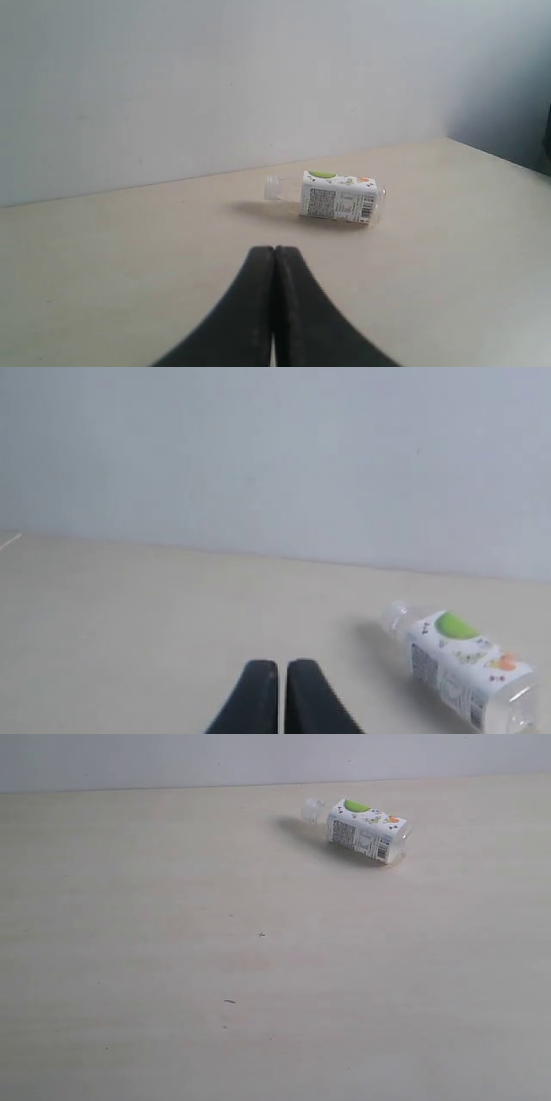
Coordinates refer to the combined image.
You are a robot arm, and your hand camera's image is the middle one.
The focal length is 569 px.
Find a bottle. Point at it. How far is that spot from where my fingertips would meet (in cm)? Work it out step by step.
Where the fingertips would meet: pixel (276, 695), depth ~ 12.0 cm
Bottle: pixel (464, 672), depth ~ 49.6 cm
Ahead = object depth - fingertip depth = 49.6 - 12.0 = 37.6 cm
Right of the fingertips ~ 16.1 cm
Down from the fingertips ~ 7.9 cm
Total distance = sqrt(ahead**2 + right**2 + down**2) = sqrt(37.6**2 + 16.1**2 + 7.9**2) = 41.7 cm
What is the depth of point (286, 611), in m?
0.71
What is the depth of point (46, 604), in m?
0.82
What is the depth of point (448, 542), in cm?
70.0
